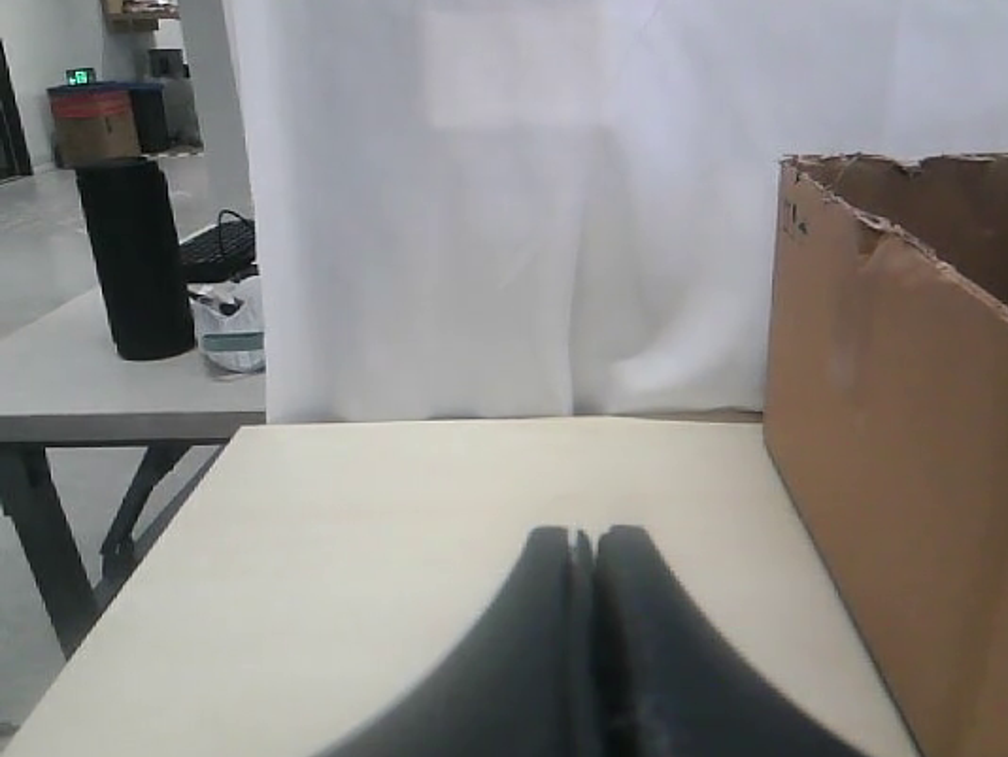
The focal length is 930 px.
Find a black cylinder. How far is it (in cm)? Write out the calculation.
Pixel: (123, 193)
Endpoints: (116, 160), (160, 357)
Apparent span = √((160 − 116)² + (357 − 160)²) = 202 px
Actual span ≈ 20.4 cm
Distance = focal length × actual span ÷ apparent span = 930 × 20.4 ÷ 202 = 93.9 cm
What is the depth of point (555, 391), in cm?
70.9
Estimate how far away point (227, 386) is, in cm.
92.6
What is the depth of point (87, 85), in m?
4.67
